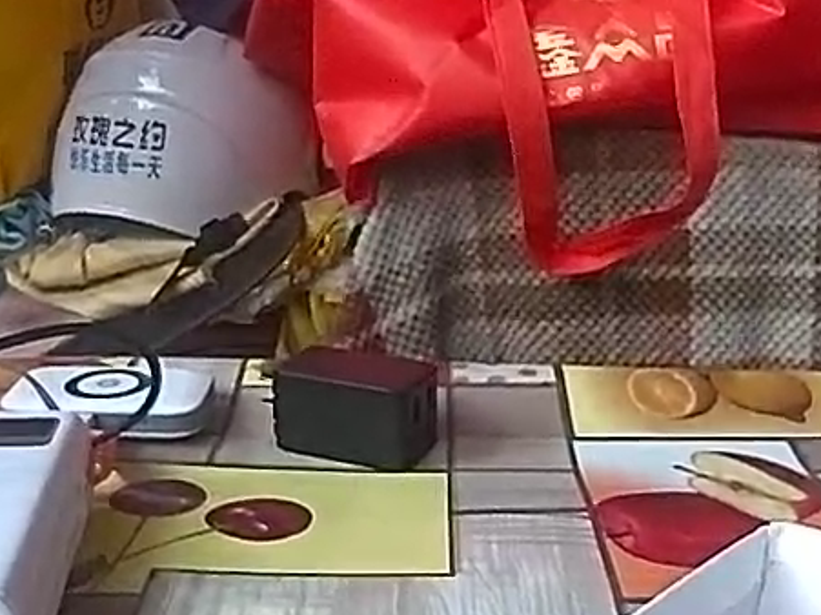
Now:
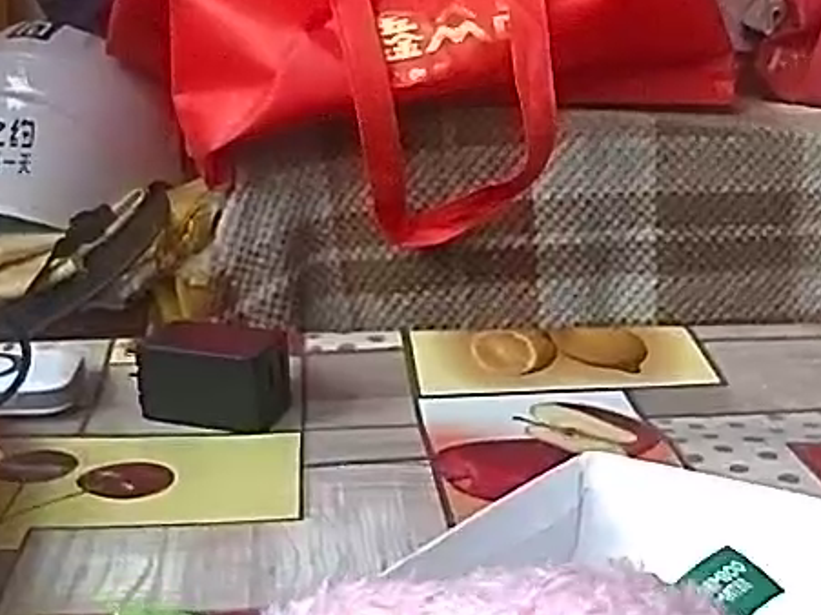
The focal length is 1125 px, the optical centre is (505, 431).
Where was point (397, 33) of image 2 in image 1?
[553, 49]
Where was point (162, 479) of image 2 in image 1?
[299, 519]
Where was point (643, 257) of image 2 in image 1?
[801, 294]
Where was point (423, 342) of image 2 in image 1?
[576, 379]
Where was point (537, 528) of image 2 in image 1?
[723, 606]
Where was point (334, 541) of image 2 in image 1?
[488, 602]
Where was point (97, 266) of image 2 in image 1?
[227, 278]
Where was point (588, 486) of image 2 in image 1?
[775, 559]
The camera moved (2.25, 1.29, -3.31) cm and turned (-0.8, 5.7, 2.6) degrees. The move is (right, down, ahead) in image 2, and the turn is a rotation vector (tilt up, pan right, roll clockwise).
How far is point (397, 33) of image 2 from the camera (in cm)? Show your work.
Match in image 1: (553, 49)
Lens distortion: too large to triangulate
Depth ≈ 67.8 cm
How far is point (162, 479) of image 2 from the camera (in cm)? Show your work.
Match in image 1: (299, 519)
Lens distortion: too large to triangulate
Depth ≈ 44.5 cm
